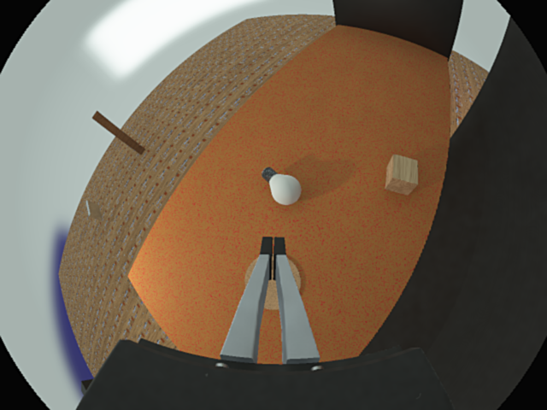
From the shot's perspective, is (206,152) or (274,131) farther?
(206,152)

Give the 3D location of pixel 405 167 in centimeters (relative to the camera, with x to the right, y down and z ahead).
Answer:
(23.0, -6.5, 26.9)

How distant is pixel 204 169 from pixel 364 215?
1.242 feet

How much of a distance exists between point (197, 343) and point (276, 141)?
1.603 ft

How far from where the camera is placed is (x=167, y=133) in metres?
2.15

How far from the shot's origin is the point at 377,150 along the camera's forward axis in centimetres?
34.5

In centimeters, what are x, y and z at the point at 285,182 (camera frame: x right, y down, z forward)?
(1.9, -3.8, 31.5)

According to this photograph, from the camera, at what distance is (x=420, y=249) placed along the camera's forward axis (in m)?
0.26

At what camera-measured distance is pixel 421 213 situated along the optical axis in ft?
0.92

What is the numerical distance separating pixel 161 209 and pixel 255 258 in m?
1.78

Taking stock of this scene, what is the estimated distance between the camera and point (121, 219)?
6.216 feet

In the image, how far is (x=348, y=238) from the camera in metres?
0.31

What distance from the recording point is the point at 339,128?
38.5 cm

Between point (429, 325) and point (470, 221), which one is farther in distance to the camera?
point (470, 221)

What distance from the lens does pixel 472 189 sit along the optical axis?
0.39 m

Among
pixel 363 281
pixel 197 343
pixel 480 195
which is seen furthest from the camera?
pixel 480 195

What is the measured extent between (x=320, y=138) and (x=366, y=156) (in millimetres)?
106

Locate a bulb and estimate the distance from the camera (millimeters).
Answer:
[282,186], 314 millimeters

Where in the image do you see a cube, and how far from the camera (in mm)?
(402,174), 267 mm
